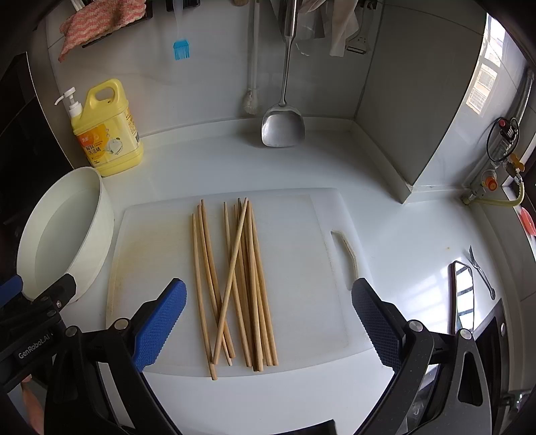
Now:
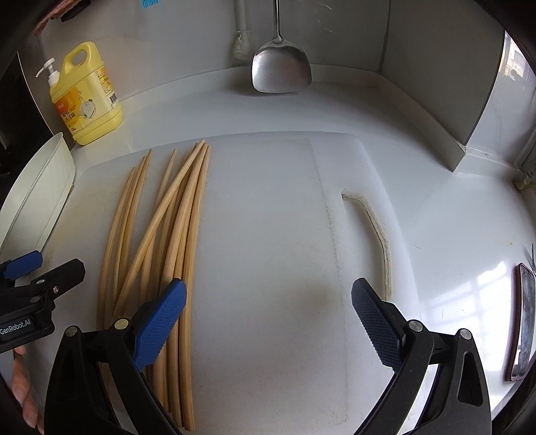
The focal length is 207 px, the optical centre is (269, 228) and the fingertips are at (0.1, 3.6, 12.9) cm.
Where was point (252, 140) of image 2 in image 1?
[275, 195]
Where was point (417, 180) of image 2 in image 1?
[375, 214]
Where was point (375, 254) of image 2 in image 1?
[349, 264]
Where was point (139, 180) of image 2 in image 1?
[204, 224]
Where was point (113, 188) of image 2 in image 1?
[177, 229]
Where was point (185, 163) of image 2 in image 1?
[242, 217]
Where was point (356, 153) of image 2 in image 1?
[338, 203]
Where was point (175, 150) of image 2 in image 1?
[225, 202]
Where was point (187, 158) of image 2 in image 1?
[241, 212]
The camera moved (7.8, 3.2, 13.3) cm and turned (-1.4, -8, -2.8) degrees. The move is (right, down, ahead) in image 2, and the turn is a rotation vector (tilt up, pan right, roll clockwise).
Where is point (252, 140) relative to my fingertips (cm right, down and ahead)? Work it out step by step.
In image 1: (275, 195)
Lens distortion: small
Without the rotation = (275, 195) rotated by (1.4, 8, 2.8) degrees = (306, 190)
Disparity in x = 306 - 252 = 54 px
Pixels from centre = 306 - 269 = 37 px
Depth = (focal length * move right - pixels from centre * move ahead) / disparity = (207 * 7.8 - 37 * 13.3) / 54 = (1614.6 - 492.1) / 54 = 1122.5 / 54 = 20.8 cm
Right of the camera ≈ -1.8 cm
Down from the camera ≈ -9.4 cm
Offset = (right, down, depth) - fingertips = (-1.8, -9.4, 20.8) - (0.1, 3.6, 12.9) = (-1.9, -13.0, 7.9) cm
Would the fingertips close on that exact spot? no
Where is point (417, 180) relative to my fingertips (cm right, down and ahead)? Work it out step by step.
In image 1: (375, 214)
Lens distortion: too large to triangulate
Depth by eye ≈ 18.4 cm
Right of the camera ≈ 16.7 cm
Down from the camera ≈ -5.4 cm
Offset = (right, down, depth) - fingertips = (16.7, -5.4, 18.4) - (0.1, 3.6, 12.9) = (16.6, -9.0, 5.5) cm
Would the fingertips close on that exact spot? no
